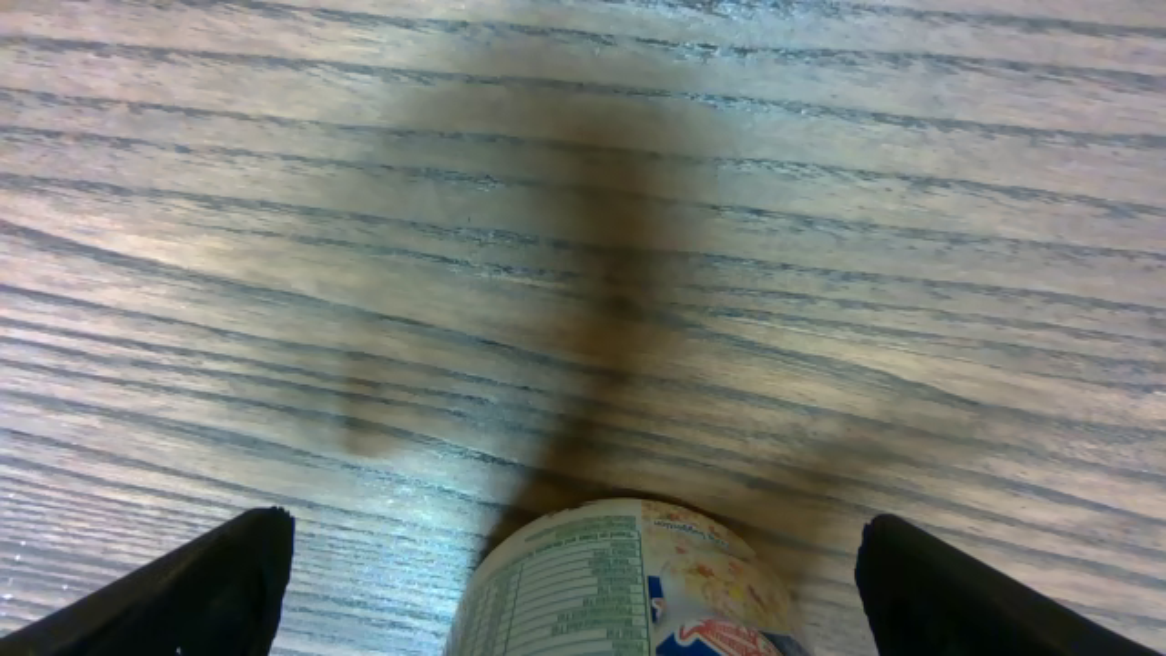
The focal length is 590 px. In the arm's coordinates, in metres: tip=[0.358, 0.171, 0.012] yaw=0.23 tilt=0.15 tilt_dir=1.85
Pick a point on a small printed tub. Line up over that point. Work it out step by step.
Small printed tub: at (627, 584)
Going straight down, the gripper lands at: (576, 542)
Error right in the picture ≈ 0.008 m
Error up in the picture ≈ -0.002 m
Picture right, in the arm's axes = (cos(yaw), sin(yaw)) = (cos(0.23), sin(0.23)) = (0.974, 0.228)
Picture up, in the arm's axes = (-sin(yaw), cos(yaw)) = (-0.228, 0.974)
Move = error right × picture right + error up × picture up = 0.008 × (0.974, 0.228) + (-0.002) × (-0.228, 0.974) = (0.008, 0.000) m
Target = tip + move = (0.358, 0.171) + (0.008, 0.000) = (0.366, 0.171) m
Distance to move = √(0.008² + 0.000²) = 0.008 m
Lined up to begin with (within 0.02 m)? 0.008 < 0.02, so yes
